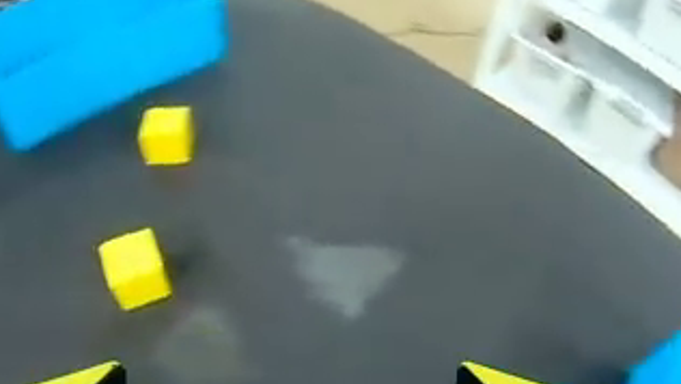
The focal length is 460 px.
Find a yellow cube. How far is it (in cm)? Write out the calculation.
Position in the image: (162, 134)
Edges: (167, 106), (167, 165)
Size in the image = 165 - 106 = 59 px
Real size ~ 4.3 cm
Distance from the camera = focal length * real size / size in the image = 460 * 4.3 / 59 = 33.5 cm
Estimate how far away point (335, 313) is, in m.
0.259
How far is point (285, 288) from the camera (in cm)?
26.8
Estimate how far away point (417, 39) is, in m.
1.906
